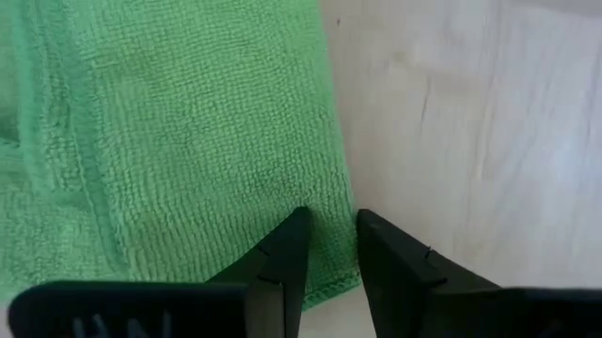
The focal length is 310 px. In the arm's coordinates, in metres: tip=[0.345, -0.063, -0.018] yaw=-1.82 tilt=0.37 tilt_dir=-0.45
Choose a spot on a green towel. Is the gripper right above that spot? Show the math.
Green towel: at (172, 144)
Going straight down, the gripper lands at: (331, 224)
Offset right in the image ≈ -0.053 m
Offset up in the image ≈ 0.028 m
Image right, in the arm's axes = (cos(yaw), sin(yaw)) = (cos(-1.82), sin(-1.82)) = (-0.247, -0.969)
Image up, in the arm's axes = (-sin(yaw), cos(yaw)) = (0.969, -0.247)
Move = offset right × image right + offset up × image up = -0.053 × (-0.247, -0.969) + 0.028 × (0.969, -0.247) = (0.040, 0.044) m
New position = tip + move = (0.345, -0.063) + (0.040, 0.044) = (0.385, -0.019) m
Distance to move = √(0.040² + 0.044²) = 0.059 m
Lined up (within 0.02 m)? 0.059 ≥ 0.02, so no
